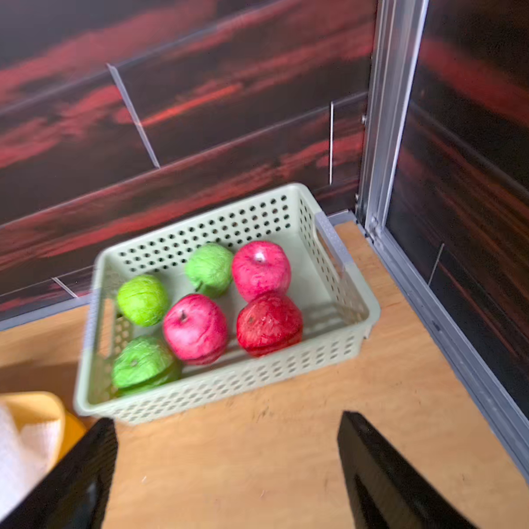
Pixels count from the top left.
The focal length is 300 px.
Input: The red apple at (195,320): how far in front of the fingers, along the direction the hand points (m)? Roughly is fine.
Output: 0.19
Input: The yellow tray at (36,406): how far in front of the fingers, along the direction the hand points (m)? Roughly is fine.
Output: 0.16
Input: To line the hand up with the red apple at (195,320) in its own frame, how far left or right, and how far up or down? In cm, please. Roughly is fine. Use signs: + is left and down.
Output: [3, 11]
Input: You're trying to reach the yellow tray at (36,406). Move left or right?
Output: left
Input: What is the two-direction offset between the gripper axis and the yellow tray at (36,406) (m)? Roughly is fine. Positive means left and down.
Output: [0.21, 0.19]
